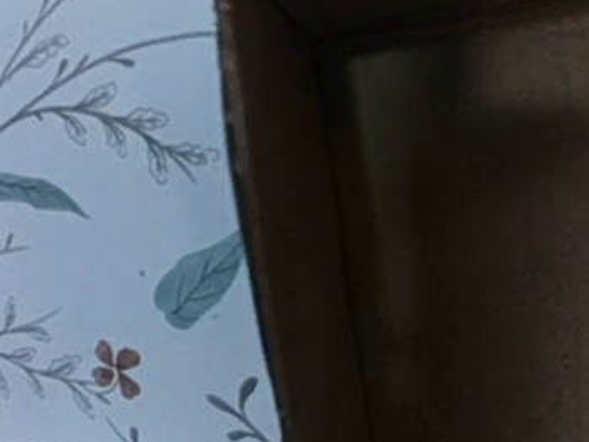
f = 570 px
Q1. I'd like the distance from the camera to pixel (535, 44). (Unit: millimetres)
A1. 86 mm

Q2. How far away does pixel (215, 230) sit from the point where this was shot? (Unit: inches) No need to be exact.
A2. 5 in

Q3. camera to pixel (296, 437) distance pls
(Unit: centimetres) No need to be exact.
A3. 6 cm

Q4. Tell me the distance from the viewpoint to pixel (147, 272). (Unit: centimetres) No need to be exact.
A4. 12 cm

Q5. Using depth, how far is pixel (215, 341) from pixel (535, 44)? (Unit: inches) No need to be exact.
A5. 3 in

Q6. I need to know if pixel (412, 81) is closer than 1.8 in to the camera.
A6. no

